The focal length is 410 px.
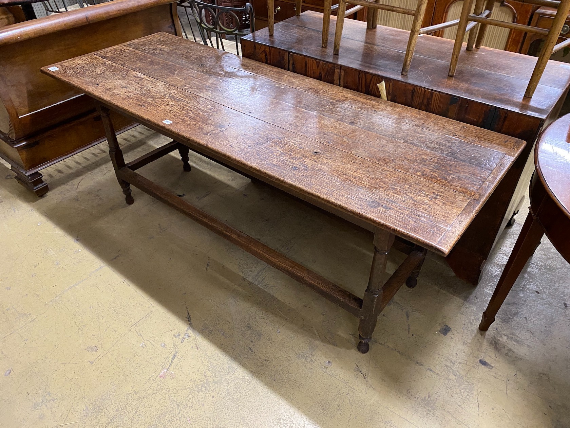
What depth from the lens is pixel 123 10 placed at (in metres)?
2.47

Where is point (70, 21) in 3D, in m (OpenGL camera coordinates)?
(-1.19, 1.07, -2.27)

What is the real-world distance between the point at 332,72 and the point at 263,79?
34 cm

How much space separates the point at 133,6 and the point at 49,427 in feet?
7.50

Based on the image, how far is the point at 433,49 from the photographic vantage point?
2105 millimetres

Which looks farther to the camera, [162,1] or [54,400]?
[162,1]

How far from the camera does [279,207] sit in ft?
8.13

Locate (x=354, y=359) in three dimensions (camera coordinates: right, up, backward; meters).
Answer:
(0.29, -0.61, -1.70)

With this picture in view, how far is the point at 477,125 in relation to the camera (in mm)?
1666

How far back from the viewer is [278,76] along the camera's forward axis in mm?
2016

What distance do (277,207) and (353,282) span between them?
0.70 metres

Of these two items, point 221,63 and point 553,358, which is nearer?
point 553,358

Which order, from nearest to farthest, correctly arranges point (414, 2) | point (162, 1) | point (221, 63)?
point (221, 63) < point (162, 1) < point (414, 2)

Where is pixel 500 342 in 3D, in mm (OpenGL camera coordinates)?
(923, -552, -1749)

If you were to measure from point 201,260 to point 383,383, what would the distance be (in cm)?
107

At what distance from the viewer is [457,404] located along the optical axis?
1.54 m

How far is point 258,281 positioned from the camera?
203 centimetres

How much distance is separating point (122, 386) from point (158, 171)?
154 centimetres

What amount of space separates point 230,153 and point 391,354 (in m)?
1.06

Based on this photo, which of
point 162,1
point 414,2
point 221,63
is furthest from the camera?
point 414,2

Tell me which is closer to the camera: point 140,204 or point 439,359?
point 439,359

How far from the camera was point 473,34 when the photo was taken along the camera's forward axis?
6.74ft

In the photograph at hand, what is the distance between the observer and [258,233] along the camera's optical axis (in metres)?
2.29
